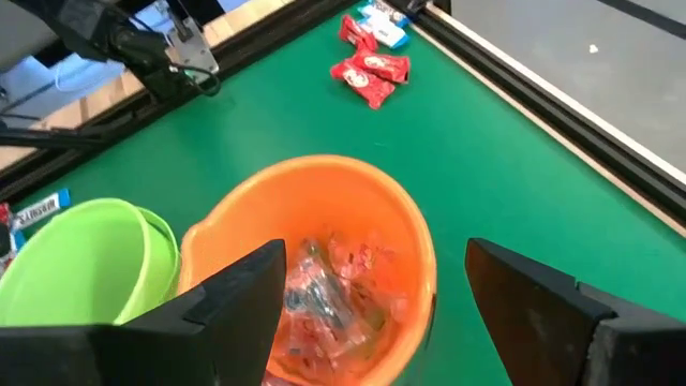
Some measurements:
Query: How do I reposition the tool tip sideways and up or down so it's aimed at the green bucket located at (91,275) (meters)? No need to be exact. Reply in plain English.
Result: 0.27 m to the left and 0.14 m down, then it's aligned.
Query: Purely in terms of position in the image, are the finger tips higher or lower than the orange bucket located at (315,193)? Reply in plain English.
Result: In the image, the finger tips appear lower than the orange bucket located at (315,193).
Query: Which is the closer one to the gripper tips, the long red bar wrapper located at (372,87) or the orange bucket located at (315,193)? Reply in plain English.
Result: That's the orange bucket.
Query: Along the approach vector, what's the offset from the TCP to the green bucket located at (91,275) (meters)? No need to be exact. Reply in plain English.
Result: 0.20 m or so.
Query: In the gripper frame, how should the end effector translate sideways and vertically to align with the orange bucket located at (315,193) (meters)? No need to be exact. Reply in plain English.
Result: To center the orange bucket located at (315,193) on the tool axis, the gripper moves 0.04 m to the left and 0.04 m down.
